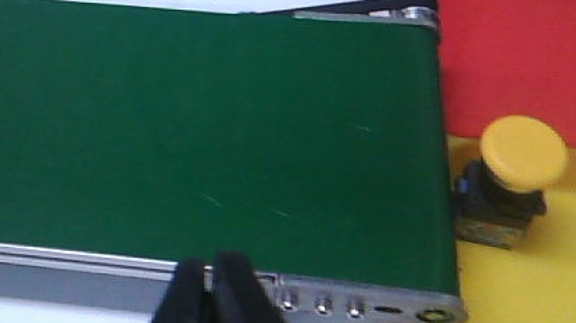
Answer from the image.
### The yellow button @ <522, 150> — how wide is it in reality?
3.5 centimetres

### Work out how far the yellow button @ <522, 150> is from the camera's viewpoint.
31.4 centimetres

